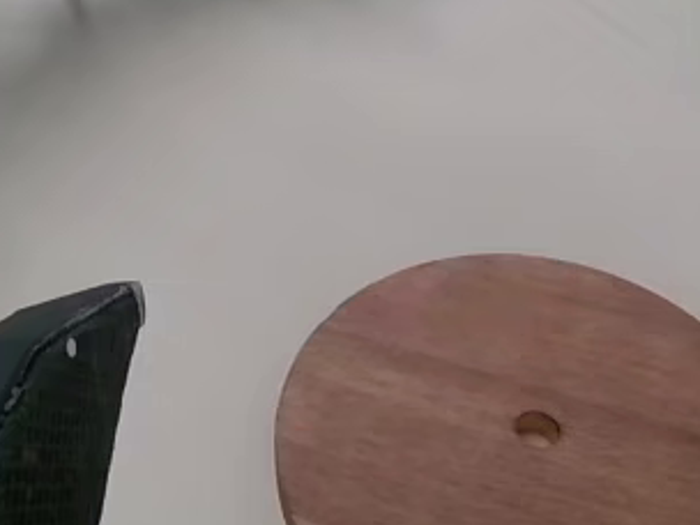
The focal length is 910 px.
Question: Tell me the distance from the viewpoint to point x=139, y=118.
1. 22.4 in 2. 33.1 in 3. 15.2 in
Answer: 3.

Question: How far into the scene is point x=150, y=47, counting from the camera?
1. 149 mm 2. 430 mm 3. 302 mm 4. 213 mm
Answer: 2.

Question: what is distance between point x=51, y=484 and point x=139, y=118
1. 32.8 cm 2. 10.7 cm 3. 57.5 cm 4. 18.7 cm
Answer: 1.

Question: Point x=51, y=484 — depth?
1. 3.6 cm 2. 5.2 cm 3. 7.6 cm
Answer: 3.

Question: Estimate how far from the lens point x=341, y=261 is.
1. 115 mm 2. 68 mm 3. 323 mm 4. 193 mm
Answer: 3.

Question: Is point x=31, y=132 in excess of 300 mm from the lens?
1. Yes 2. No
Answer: 1.

